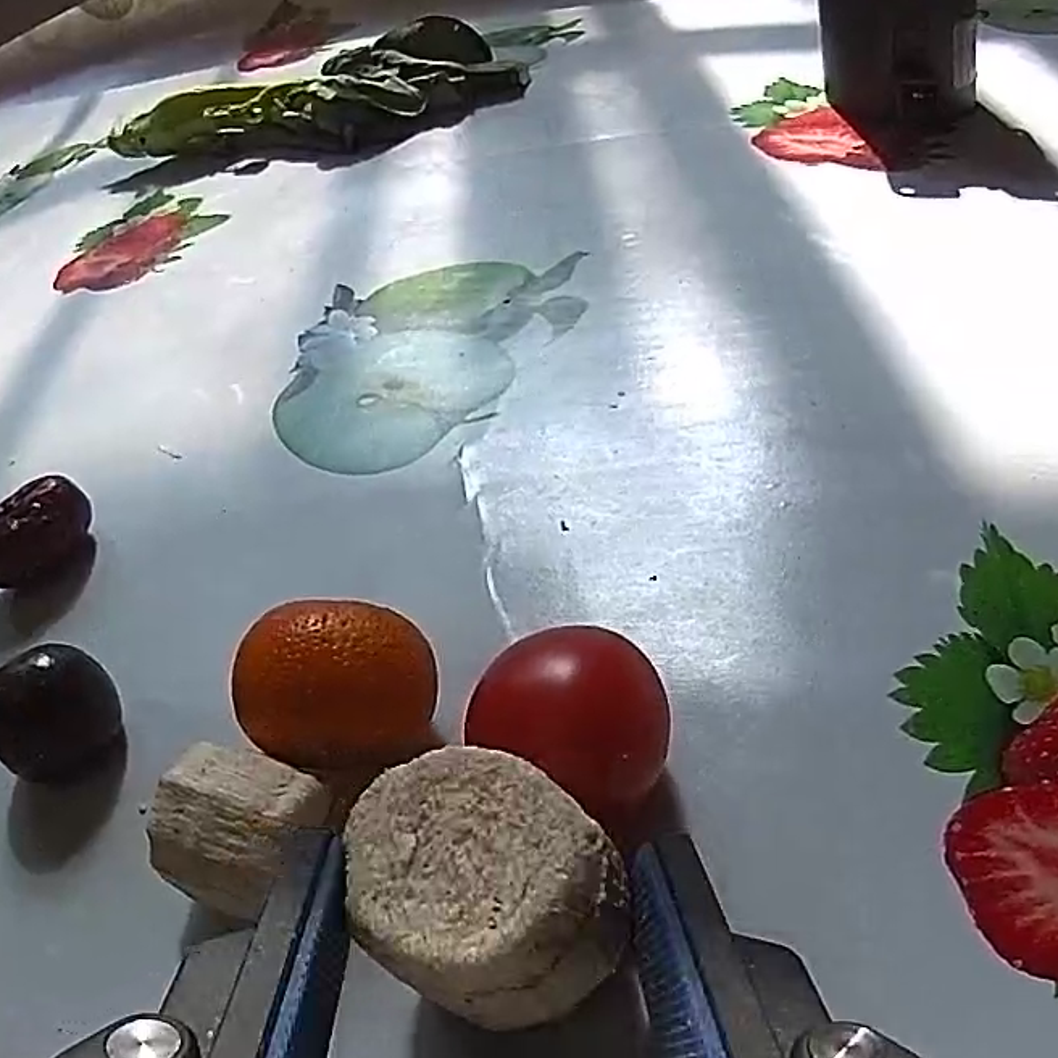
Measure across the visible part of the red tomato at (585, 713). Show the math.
Actual size ≈ 2.8 cm
Edges: (494, 659), (665, 760)
Size in the image = √((665 - 494)² + (760 - 659)²) = 199 px
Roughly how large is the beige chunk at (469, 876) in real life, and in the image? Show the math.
Actual size ≈ 3.5 cm
Edges: (369, 790), (596, 984)
Size in the image = √((596 - 369)² + (984 - 790)²) = 299 px
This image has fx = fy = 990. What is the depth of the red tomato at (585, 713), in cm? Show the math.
Distance = focal length · actual size / size in the image = 990 · 2.8 / 199 = 13.9 cm
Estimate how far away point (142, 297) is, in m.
0.31
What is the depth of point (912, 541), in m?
0.17
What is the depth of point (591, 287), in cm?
25.0
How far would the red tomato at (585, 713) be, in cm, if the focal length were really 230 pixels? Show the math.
Distance = focal length · actual size / size in the image = 230 · 2.8 / 199 = 3.2 cm
